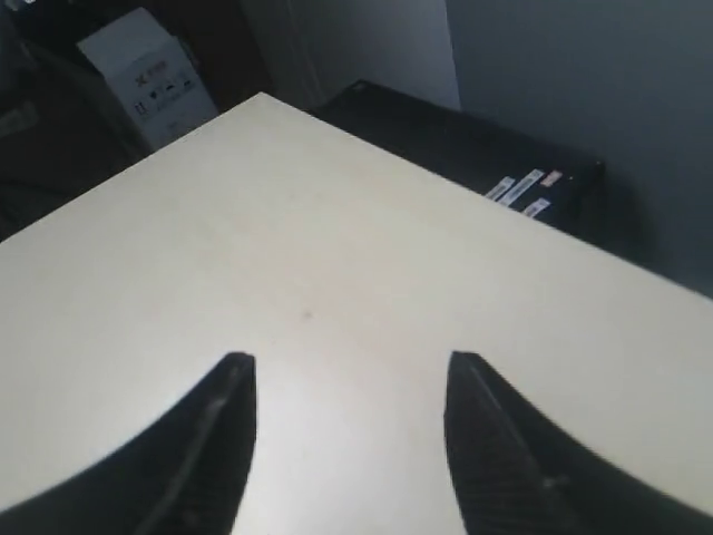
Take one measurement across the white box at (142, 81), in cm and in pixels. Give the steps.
Real size ≈ 21.1 cm
Opposite edges: (116, 98), (186, 56)
Size in the image = sqrt((186 - 116)^2 + (98 - 56)^2) = 82 px
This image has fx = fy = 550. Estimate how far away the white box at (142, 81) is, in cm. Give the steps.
Depth = focal length * real size / size in the image = 550 * 21.1 / 82 = 141.5 cm
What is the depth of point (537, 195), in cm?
79.0
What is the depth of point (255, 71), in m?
1.687
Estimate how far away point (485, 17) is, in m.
0.811
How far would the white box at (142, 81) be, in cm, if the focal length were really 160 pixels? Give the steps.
Depth = focal length * real size / size in the image = 160 * 21.1 / 82 = 41.2 cm
